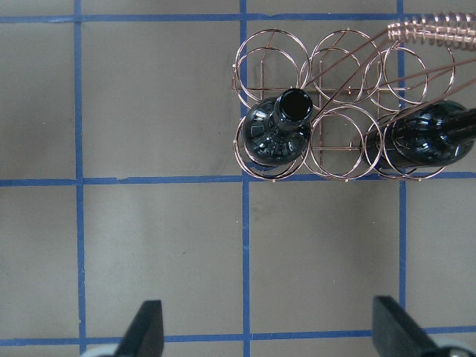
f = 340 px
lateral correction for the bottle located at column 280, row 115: Right.
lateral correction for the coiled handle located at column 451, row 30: Right.
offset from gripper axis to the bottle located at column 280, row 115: Right by 2 cm, up by 10 cm.
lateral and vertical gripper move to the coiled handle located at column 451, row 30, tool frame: Right by 11 cm, up by 14 cm.
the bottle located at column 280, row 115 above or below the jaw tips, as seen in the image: Above.
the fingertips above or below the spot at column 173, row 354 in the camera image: Above.
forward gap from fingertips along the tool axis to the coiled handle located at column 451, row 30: 4 cm.
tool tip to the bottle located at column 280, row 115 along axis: 11 cm.
